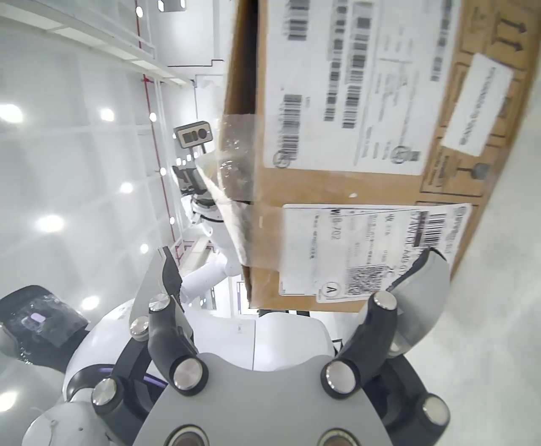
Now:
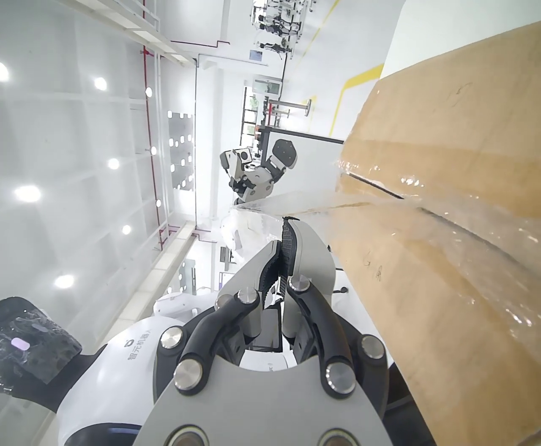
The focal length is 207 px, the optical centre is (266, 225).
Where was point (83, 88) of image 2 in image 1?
[91, 120]
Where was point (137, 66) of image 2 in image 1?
[140, 94]
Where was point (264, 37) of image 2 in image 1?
hidden
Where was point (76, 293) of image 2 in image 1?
[101, 310]
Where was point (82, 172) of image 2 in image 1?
[99, 197]
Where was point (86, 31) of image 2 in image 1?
[89, 69]
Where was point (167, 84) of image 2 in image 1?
[169, 108]
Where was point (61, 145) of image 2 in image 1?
[78, 175]
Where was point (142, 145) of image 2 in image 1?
[152, 167]
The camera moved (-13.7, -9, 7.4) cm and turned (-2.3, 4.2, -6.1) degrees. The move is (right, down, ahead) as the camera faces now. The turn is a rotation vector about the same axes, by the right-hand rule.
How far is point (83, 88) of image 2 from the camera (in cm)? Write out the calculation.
Match in image 1: (91, 120)
Lens distortion: too large to triangulate
Estimated depth ≈ 292.4 cm
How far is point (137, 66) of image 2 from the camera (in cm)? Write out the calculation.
Match in image 1: (140, 94)
Lens distortion: too large to triangulate
Estimated depth ≈ 381.3 cm
